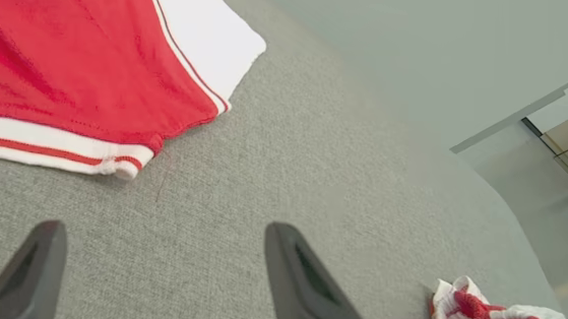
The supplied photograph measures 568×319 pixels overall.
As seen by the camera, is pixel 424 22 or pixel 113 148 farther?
pixel 424 22

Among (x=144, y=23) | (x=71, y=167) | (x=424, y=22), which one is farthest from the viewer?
(x=424, y=22)

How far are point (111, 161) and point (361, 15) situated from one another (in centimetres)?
67.6

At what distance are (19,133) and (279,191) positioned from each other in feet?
0.485

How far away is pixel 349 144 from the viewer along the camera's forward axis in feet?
1.258

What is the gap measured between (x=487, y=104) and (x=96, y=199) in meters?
0.886

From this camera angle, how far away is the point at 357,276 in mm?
293

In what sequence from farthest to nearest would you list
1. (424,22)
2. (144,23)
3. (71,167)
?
1. (424,22)
2. (144,23)
3. (71,167)

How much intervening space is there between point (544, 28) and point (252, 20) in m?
0.619

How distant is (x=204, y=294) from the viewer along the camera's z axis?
197 mm

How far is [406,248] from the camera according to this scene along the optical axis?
1.204ft

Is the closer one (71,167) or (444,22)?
(71,167)

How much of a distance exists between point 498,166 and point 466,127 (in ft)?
6.594

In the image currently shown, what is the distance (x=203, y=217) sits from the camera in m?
0.214

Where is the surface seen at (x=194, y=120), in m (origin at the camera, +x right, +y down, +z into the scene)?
(-0.039, -0.018, 0.224)

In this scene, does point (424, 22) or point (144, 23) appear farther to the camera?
point (424, 22)

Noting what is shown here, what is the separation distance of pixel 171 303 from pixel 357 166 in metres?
0.216

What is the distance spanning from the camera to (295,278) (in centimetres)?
9.2

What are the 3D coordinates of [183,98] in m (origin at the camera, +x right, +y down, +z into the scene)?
(-0.045, -0.028, 0.227)

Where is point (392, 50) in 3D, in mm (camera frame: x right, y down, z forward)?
(158, -164, 852)

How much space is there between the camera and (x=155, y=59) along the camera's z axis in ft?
0.734

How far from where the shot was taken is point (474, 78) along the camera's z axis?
2.999 ft

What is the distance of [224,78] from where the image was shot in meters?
0.272
